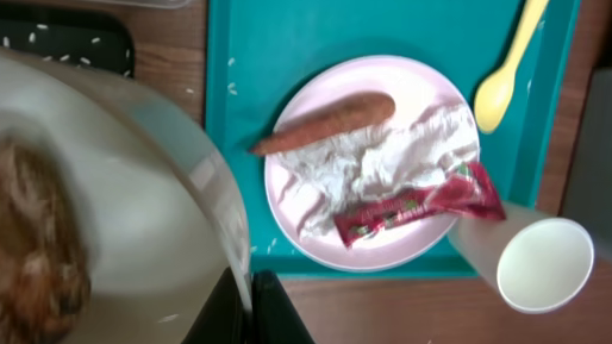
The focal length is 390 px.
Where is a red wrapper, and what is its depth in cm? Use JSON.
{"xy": [464, 196], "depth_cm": 31.2}
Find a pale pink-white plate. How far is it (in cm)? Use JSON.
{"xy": [398, 76], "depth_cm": 31.3}
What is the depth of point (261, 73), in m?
0.32
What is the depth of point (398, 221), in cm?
30.9
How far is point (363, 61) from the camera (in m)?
0.30
